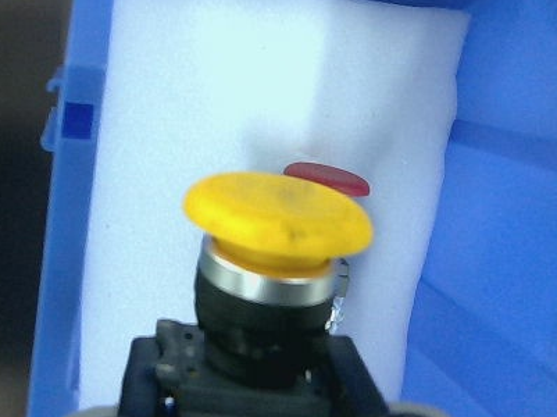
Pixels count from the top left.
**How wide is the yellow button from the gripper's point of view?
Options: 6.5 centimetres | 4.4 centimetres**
4.4 centimetres

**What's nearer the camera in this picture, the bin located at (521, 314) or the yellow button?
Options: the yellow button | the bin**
the yellow button

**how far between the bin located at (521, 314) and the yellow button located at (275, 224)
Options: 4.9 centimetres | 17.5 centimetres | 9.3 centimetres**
17.5 centimetres

